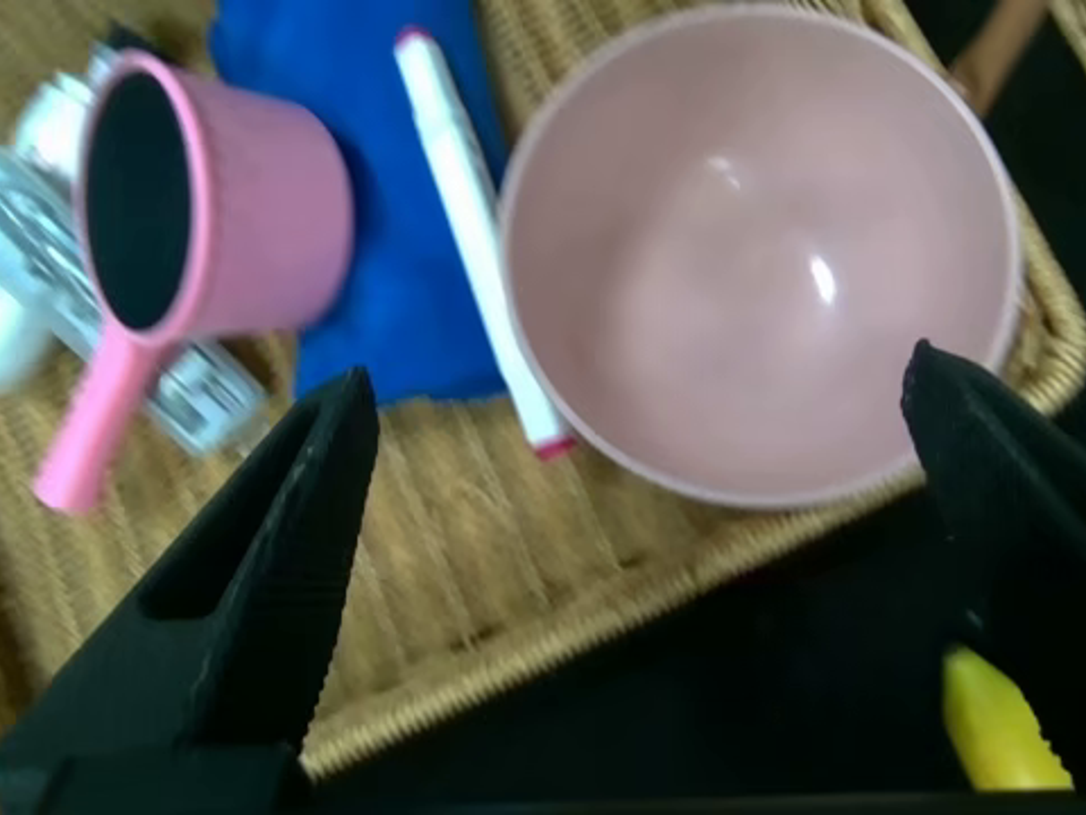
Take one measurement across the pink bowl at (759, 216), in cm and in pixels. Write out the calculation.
Real size ~ 14.6 cm
Edges: (507, 256), (1019, 256)
Apparent size = 1019 - 507 = 512 px
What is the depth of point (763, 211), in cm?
26.2
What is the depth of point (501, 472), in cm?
27.9
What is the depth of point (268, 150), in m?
0.222
